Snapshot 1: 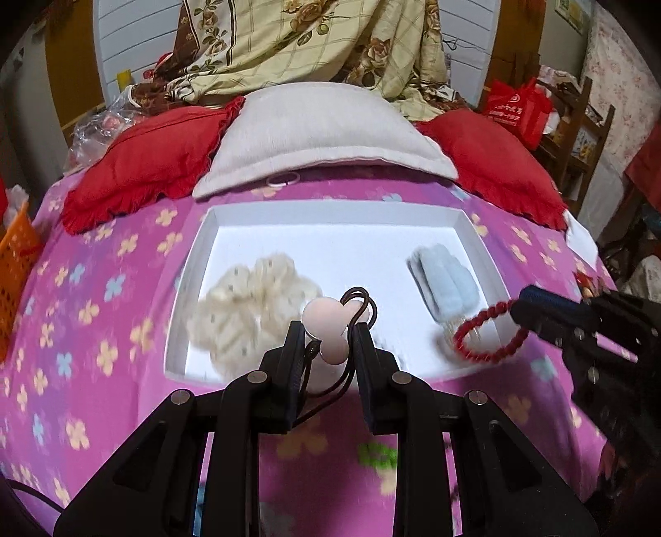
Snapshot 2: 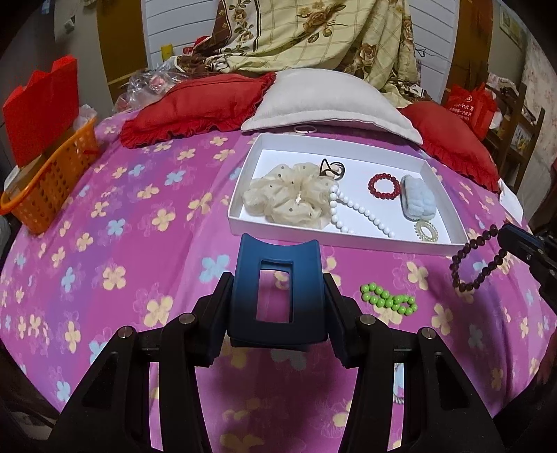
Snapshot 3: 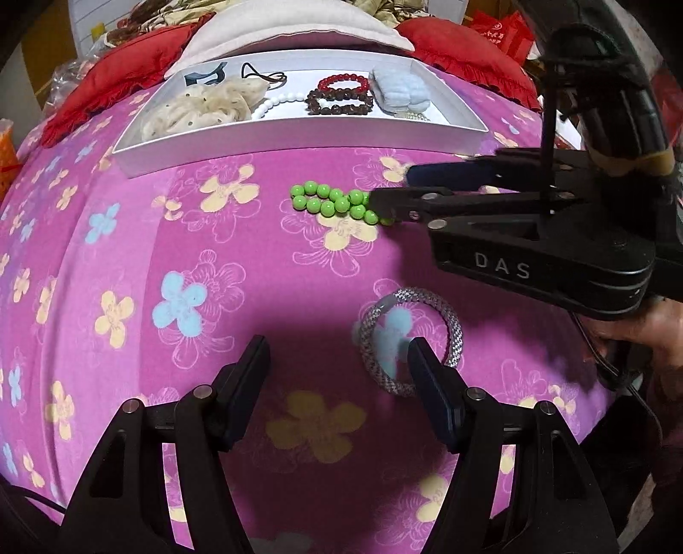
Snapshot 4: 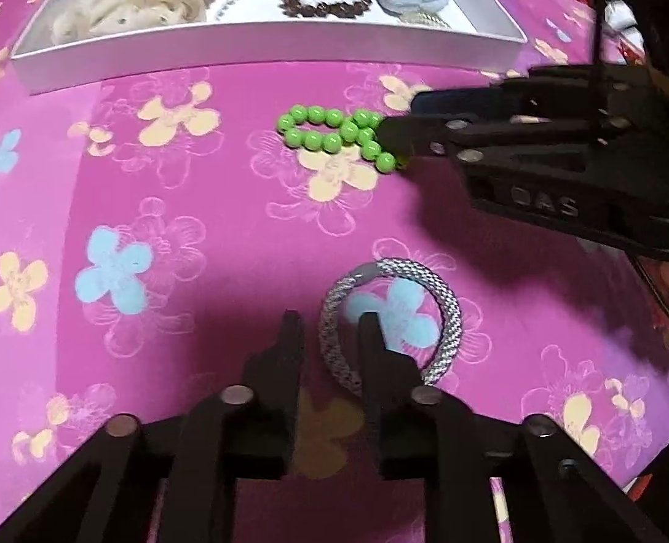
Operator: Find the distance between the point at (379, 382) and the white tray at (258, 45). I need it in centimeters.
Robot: 18.4cm.
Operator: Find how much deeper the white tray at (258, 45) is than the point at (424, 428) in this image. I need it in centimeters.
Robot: 10.4cm.
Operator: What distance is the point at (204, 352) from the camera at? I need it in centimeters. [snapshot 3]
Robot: 11.9cm.
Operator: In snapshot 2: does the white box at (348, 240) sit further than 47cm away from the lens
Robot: No.
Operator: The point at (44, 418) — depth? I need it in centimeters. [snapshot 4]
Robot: 11.0cm.
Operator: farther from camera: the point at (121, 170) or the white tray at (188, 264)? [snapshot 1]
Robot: The point at (121, 170).
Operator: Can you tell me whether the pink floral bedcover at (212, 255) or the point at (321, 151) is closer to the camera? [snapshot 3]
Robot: The pink floral bedcover at (212, 255).
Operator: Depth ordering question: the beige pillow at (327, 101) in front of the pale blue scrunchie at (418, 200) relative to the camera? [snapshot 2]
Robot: No.
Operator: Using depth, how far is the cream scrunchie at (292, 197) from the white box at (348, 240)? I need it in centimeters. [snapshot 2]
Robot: 8.4cm.
